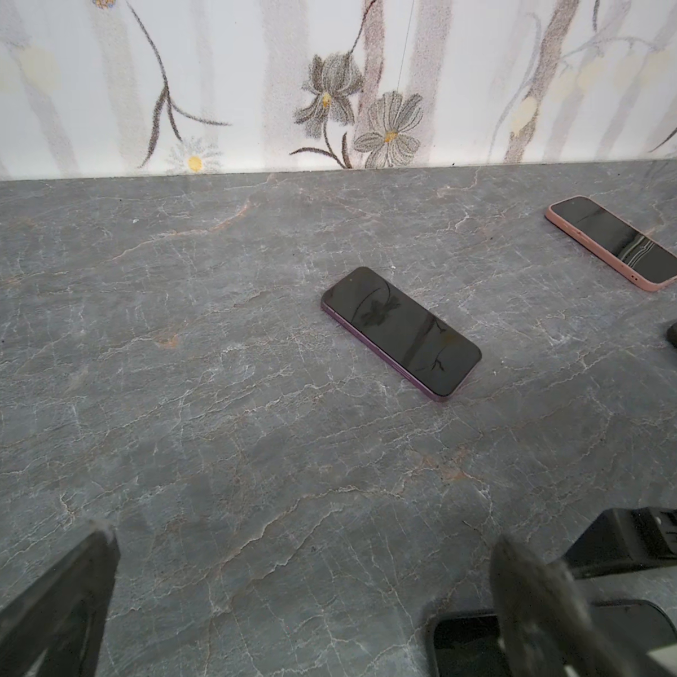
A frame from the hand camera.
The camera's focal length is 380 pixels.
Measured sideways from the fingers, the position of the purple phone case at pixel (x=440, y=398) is 11.9 centimetres to the right.
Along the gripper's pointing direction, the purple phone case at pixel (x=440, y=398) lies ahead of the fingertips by 19.5 centimetres.
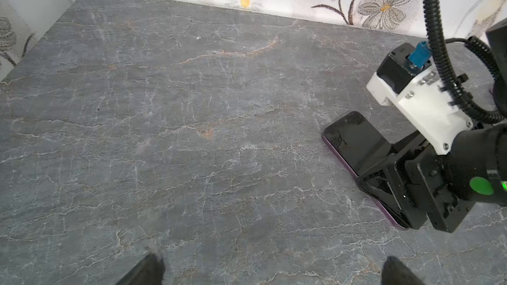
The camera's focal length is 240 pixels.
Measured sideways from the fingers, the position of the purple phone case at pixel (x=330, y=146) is 7.9 centimetres to the right.
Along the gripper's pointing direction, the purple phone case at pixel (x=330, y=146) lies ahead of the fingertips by 21.0 centimetres.
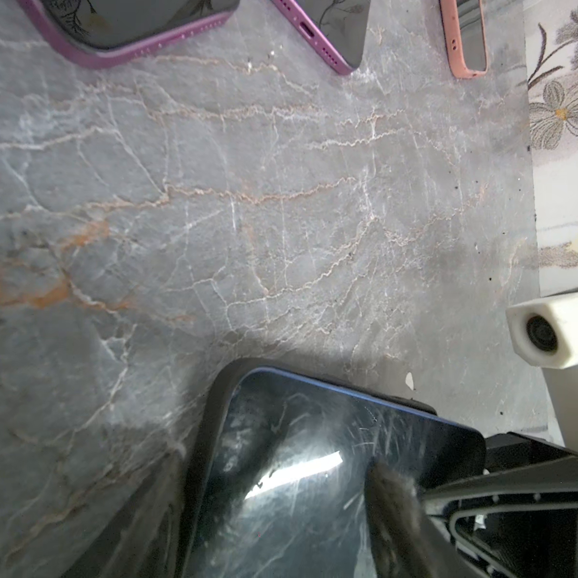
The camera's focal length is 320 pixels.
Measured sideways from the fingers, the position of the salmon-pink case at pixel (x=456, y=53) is 15.3 centimetres to the right.
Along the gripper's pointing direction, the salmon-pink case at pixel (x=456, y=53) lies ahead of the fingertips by 24.6 centimetres.
